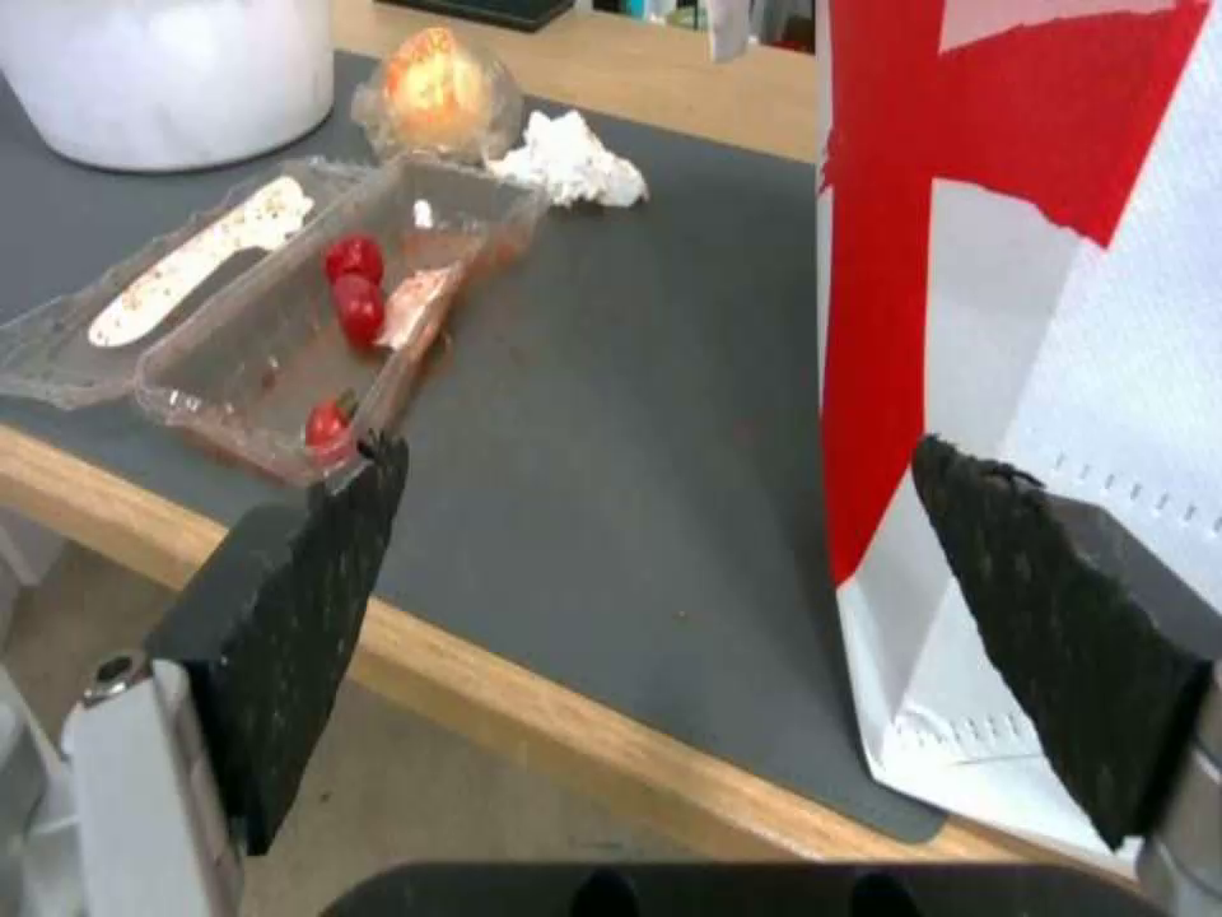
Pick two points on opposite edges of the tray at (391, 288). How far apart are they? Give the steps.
Physical size ≈ 20.1 cm
Opposite edges: (203, 441), (519, 186)
Size in the image = sqrt((519 - 203)^2 + (441 - 186)^2) = 406 px
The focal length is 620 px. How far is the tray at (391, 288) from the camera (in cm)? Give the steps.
Depth = focal length * physical size / size in the image = 620 * 20.1 / 406 = 30.7 cm
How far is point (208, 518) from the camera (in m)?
0.239
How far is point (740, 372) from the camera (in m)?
0.313
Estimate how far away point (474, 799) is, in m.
0.896
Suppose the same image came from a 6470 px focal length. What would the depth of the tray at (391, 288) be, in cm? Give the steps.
Depth = focal length * physical size / size in the image = 6470 * 20.1 / 406 = 320.3 cm
